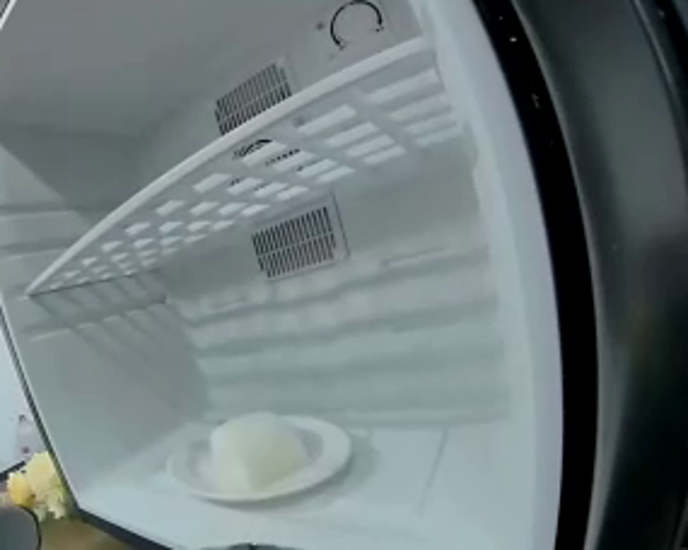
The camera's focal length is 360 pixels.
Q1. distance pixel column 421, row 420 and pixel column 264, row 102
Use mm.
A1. ~330 mm

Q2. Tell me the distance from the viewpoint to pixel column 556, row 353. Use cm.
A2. Looks like 9.3 cm.

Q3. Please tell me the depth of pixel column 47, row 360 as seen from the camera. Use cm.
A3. I'd say 26.3 cm.

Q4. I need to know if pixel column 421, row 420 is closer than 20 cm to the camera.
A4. No

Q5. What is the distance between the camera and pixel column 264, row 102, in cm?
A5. I'd estimate 35.5 cm.

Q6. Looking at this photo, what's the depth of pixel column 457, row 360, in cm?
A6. Roughly 30.5 cm.

